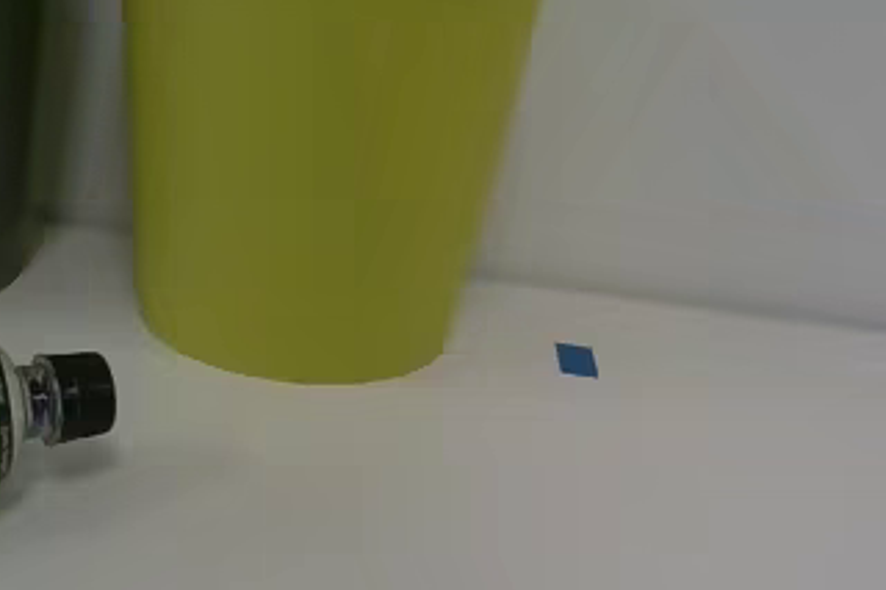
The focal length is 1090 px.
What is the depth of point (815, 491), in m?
0.454
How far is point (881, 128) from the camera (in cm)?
58.8
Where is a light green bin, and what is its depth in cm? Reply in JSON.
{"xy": [322, 73], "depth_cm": 41.9}
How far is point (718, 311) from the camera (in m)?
0.644
